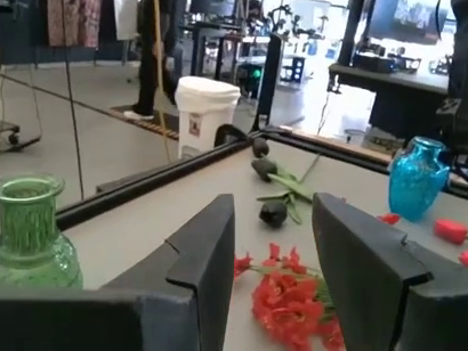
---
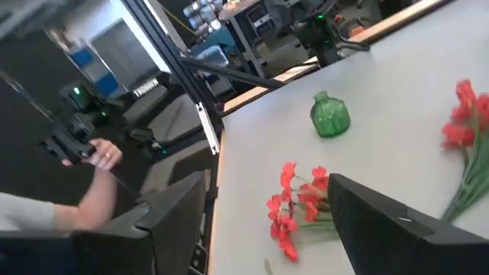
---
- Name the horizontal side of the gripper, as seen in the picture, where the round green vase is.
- right
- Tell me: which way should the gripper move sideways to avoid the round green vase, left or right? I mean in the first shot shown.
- right
